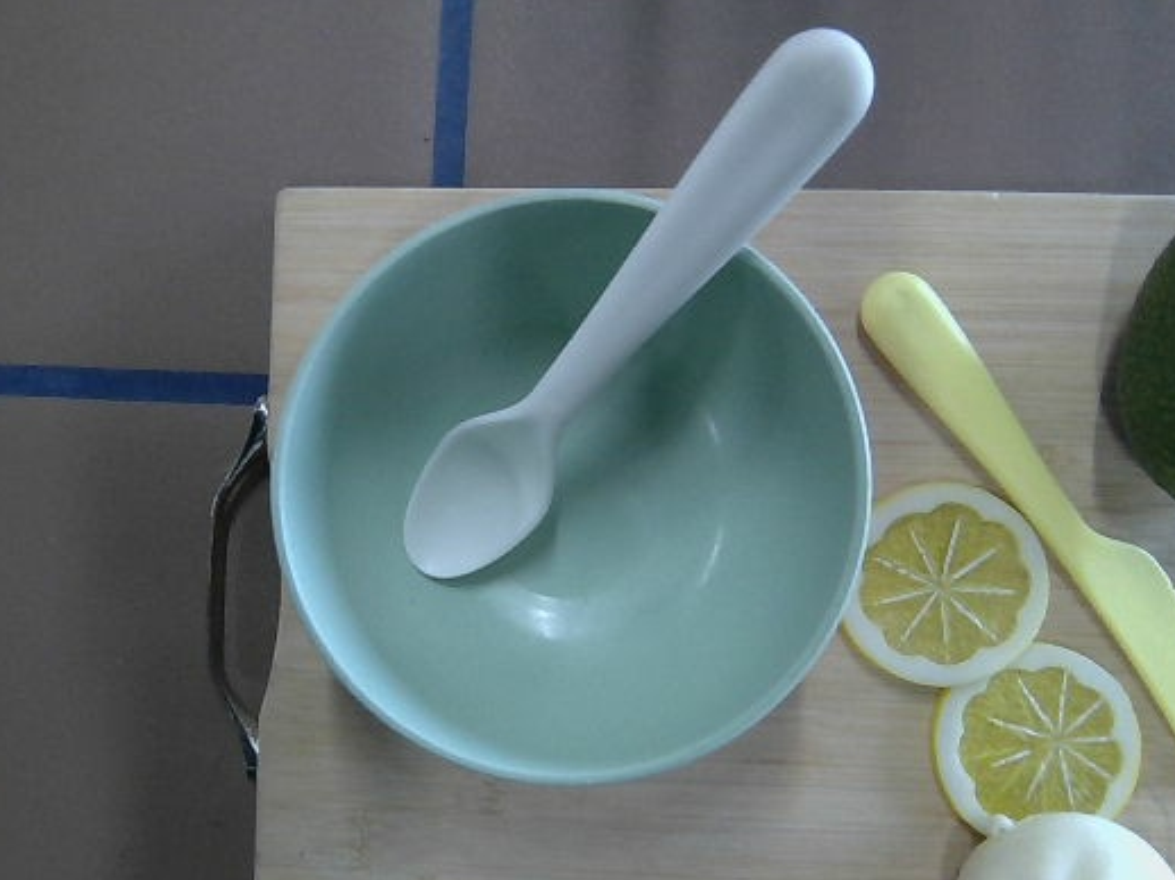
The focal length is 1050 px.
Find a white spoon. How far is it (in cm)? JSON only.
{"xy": [486, 486], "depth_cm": 27.9}
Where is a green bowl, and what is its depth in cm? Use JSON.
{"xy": [677, 593], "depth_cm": 28.0}
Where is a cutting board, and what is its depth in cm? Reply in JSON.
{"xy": [779, 872], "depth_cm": 30.9}
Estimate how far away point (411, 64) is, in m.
0.328
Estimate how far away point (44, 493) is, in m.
0.336
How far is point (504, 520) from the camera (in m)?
0.280
